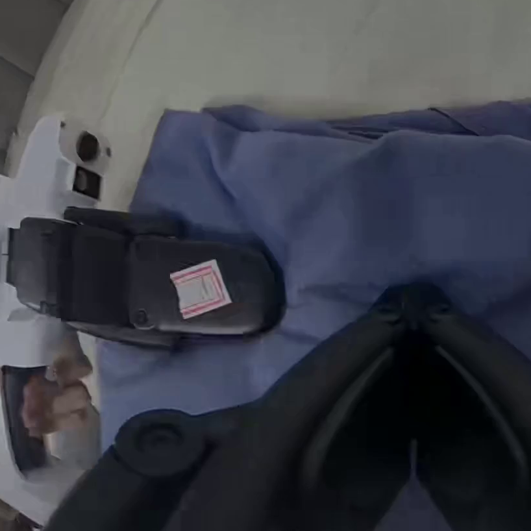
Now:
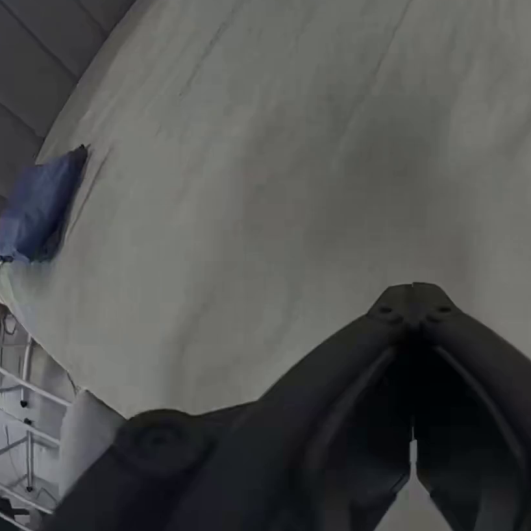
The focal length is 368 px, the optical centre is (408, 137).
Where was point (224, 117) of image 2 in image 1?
[198, 25]
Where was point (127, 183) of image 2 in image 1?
[94, 119]
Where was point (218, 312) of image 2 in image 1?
hidden
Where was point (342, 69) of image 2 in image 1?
out of view
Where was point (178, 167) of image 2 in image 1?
[143, 95]
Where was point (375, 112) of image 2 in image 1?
[406, 6]
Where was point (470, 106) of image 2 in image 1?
out of view
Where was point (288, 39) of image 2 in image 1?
out of view
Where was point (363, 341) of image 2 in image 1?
on the gripper
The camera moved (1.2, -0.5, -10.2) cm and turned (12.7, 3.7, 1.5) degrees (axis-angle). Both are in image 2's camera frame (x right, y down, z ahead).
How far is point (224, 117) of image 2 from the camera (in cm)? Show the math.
In image 1: (198, 25)
Lens distortion: too large to triangulate
Depth ≈ 34.4 cm
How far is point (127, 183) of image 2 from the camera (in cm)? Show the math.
In image 1: (94, 119)
Lens distortion: too large to triangulate
Depth ≈ 34.4 cm
